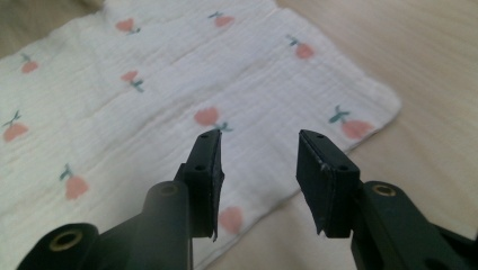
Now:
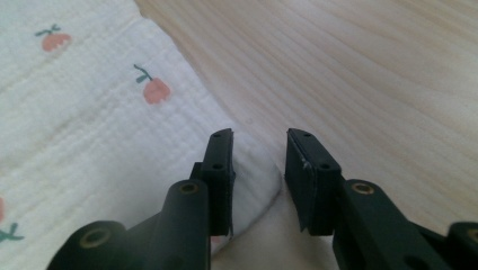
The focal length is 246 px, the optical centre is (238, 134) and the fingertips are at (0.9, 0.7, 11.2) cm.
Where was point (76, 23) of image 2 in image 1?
[233, 10]
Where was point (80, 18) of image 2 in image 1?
[234, 7]
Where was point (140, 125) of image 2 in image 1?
[297, 71]
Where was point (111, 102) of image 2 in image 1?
[274, 57]
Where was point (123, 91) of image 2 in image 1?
[281, 50]
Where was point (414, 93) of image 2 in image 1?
out of view
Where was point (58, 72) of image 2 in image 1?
[228, 40]
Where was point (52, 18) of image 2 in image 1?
[213, 7]
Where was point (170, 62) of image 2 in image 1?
[312, 34]
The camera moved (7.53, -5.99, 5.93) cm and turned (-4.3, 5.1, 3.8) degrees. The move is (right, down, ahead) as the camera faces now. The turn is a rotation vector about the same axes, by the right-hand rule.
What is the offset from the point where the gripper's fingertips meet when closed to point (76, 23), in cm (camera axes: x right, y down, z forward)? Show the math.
Same point in image 1: (233, 10)
Lens distortion: small
With the camera's turn undone = (233, 10) rotated by (4.3, -5.1, -3.8) degrees = (201, -14)
Disparity in x = 201 - 76 = 125 px
Pixels from centre = 201 - 238 = -37 px
Depth = (focal length * move right - pixels from centre * move ahead) / disparity = (246 * 7.53 - (-37) * 5.93) / 125 = (1852.38 - (-219.41)) / 125 = 2071.79 / 125 = 16.6 cm
Right of the camera ≈ -11.1 cm
Down from the camera ≈ -7.6 cm
Offset = (right, down, depth) - fingertips = (-11.1, -7.6, 16.6) - (0.9, 0.7, 11.2) = (-12.0, -8.3, 5.4) cm
Between the fingers? no
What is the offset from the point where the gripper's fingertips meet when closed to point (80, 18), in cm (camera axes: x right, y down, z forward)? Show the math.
Same point in image 1: (234, 7)
Lens distortion: small
With the camera's turn undone = (234, 7) rotated by (4.3, -5.1, -3.8) degrees = (202, -17)
Disparity in x = 202 - 80 = 122 px
Pixels from centre = 202 - 238 = -36 px
Depth = (focal length * move right - pixels from centre * move ahead) / disparity = (246 * 7.53 - (-36) * 5.93) / 122 = (1852.38 - (-213.48)) / 122 = 2065.86 / 122 = 16.9 cm
Right of the camera ≈ -11.0 cm
Down from the camera ≈ -8.1 cm
Offset = (right, down, depth) - fingertips = (-11.0, -8.1, 16.9) - (0.9, 0.7, 11.2) = (-11.9, -8.8, 5.7) cm
Between the fingers? no
